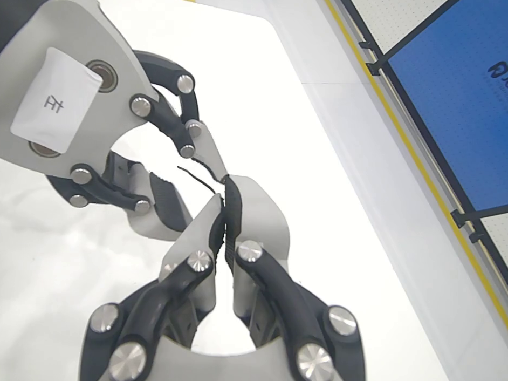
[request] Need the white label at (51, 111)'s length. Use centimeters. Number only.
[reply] 3.7
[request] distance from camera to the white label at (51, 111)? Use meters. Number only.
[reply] 0.096
